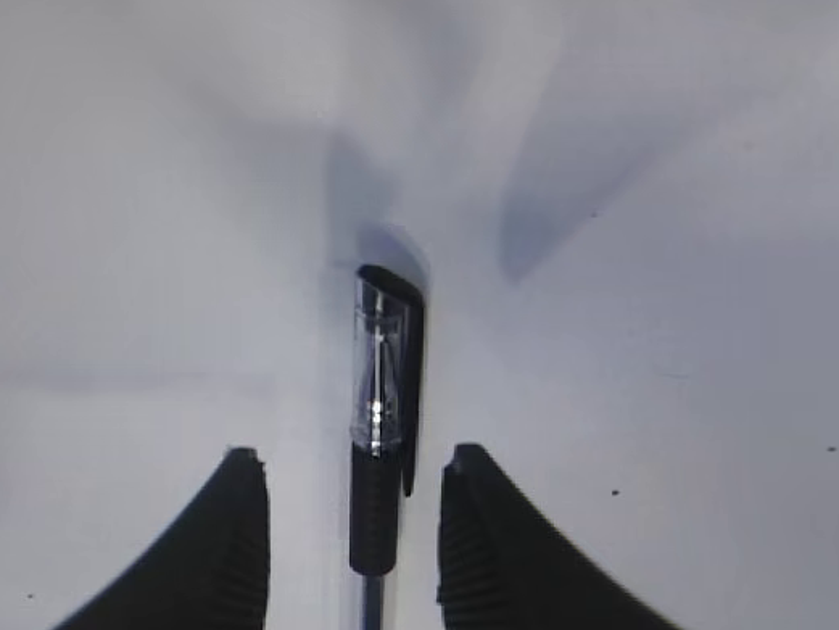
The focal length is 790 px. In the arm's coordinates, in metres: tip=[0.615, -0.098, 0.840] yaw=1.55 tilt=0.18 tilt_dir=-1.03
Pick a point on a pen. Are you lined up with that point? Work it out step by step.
Pen: at (382, 414)
Spot straight below the gripper: (372, 354)
Gap right in the picture ≈ 0.002 m
Gap up in the picture ≈ -0.013 m
Picture right, in the arm's axes = (cos(yaw), sin(yaw)) = (cos(1.55), sin(1.55)) = (0.021, 1.000)
Picture up, in the arm's axes = (-sin(yaw), cos(yaw)) = (-1.000, 0.021)
Move = gap right × picture right + gap up × picture up = 0.002 × (0.021, 1.000) + (-0.013) × (-1.000, 0.021) = (0.013, 0.002) m
Target = tip + move = (0.615, -0.098) + (0.013, 0.002) = (0.628, -0.096) m
Distance to move = √(0.013² + 0.002²) = 0.013 m
Lined up (within 0.02 m)? 0.013 < 0.02, so yes
